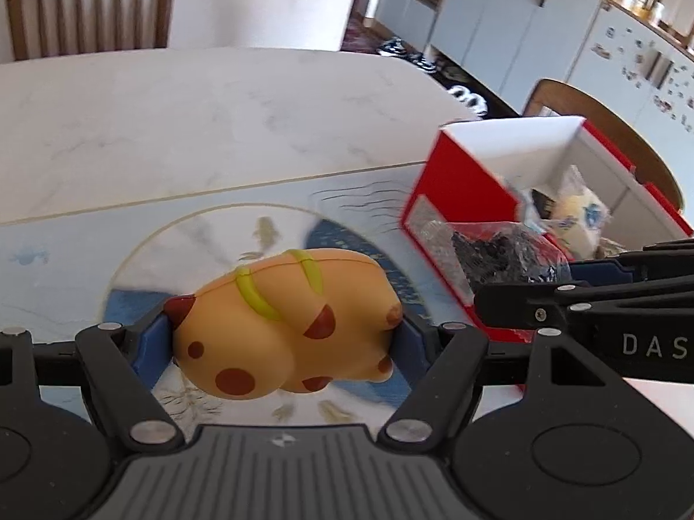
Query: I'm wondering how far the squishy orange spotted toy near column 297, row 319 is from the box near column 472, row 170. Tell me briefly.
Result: Just about 24.3 cm.
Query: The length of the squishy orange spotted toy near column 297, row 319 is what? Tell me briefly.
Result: Best guess, 6.9 cm.
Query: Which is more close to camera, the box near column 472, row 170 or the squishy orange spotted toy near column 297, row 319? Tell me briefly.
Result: The squishy orange spotted toy.
